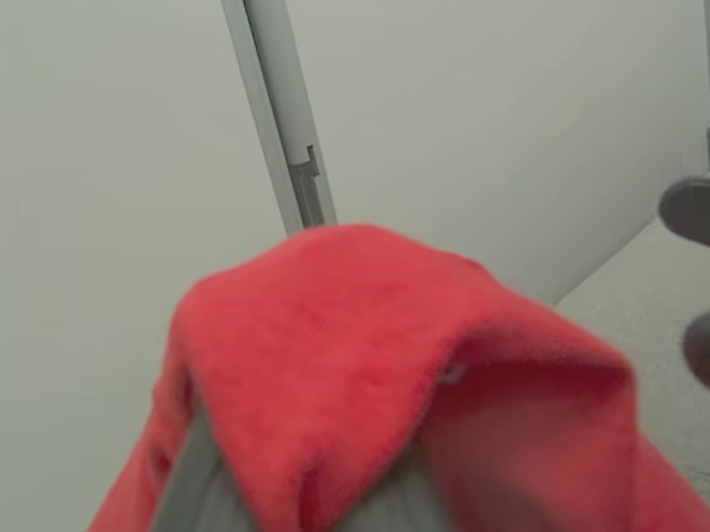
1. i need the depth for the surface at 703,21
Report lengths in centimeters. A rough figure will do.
141 centimeters
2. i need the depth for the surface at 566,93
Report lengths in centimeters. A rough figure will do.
110 centimeters
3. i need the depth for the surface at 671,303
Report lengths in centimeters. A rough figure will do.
58 centimeters
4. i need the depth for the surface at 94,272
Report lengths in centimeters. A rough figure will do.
60 centimeters
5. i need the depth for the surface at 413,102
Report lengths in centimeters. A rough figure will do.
86 centimeters
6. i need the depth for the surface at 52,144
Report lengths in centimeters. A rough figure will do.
56 centimeters
